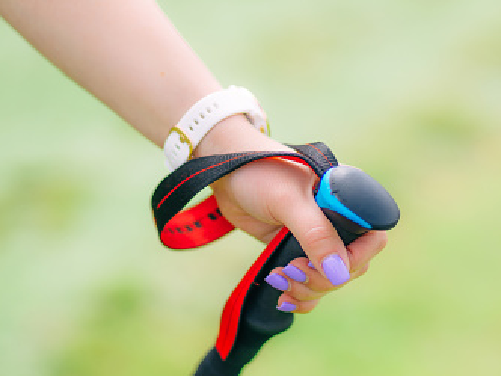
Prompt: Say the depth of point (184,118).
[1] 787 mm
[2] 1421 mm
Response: [1]

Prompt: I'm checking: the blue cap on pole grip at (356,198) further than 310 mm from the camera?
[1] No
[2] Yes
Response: [2]

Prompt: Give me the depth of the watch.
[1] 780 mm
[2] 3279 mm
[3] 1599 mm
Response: [1]

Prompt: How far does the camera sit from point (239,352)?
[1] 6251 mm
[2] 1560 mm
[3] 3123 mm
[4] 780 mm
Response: [4]

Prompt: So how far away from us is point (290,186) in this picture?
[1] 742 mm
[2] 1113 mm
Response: [1]

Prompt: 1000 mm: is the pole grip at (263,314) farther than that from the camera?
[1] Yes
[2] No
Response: [2]

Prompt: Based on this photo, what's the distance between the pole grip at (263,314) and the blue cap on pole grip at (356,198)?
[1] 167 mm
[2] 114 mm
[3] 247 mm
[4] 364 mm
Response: [2]

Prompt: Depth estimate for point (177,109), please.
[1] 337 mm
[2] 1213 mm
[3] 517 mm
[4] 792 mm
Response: [4]

